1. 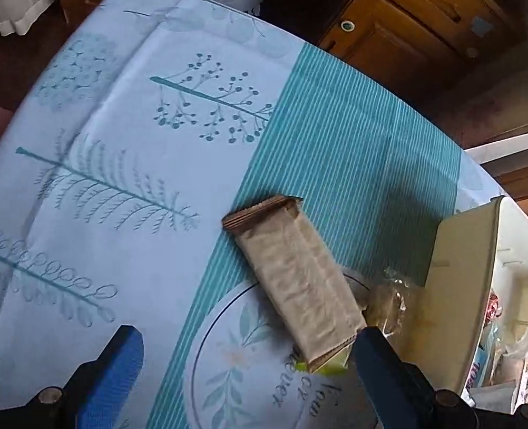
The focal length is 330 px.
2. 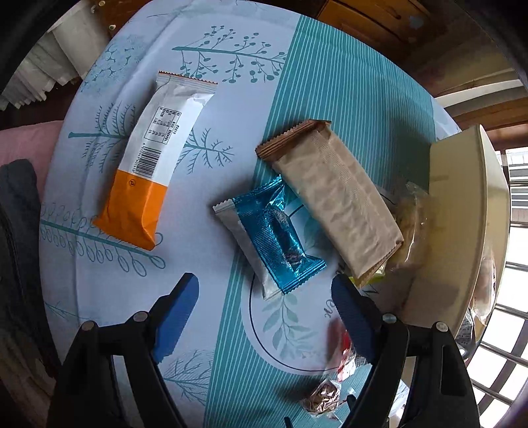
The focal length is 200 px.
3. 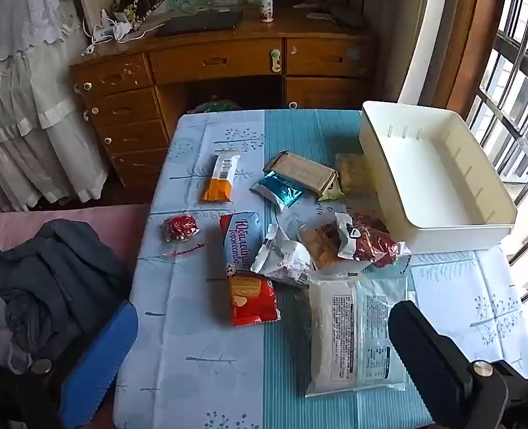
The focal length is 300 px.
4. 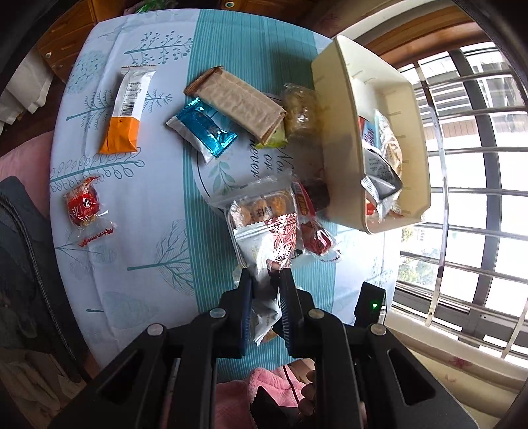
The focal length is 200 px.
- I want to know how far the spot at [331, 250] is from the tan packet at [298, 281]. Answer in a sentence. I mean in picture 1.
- The actual distance between the spot at [331, 250] and the tan packet at [298, 281] is close to 2.1 inches.
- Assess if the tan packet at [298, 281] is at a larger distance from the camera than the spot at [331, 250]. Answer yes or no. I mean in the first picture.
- No
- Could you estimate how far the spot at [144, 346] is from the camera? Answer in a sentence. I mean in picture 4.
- From the lens, the spot at [144, 346] is about 2.1 inches away.
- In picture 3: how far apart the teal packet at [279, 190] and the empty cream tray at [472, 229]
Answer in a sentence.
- Going straight from the teal packet at [279, 190] to the empty cream tray at [472, 229] covers 12.6 inches.
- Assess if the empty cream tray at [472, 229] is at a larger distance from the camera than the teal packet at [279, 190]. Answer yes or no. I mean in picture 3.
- No
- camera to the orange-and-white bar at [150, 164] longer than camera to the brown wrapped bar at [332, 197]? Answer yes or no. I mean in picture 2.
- No
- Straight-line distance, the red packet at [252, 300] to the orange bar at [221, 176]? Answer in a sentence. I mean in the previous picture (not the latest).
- The direct distance between the red packet at [252, 300] and the orange bar at [221, 176] works out to 9.7 inches.
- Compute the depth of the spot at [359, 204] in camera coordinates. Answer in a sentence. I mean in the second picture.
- The spot at [359, 204] is at a depth of 5.3 inches.
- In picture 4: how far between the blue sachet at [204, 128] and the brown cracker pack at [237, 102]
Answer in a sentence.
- The segment joining the blue sachet at [204, 128] and the brown cracker pack at [237, 102] has a length of 2.2 inches.
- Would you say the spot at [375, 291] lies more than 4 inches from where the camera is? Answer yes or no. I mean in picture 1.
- Yes
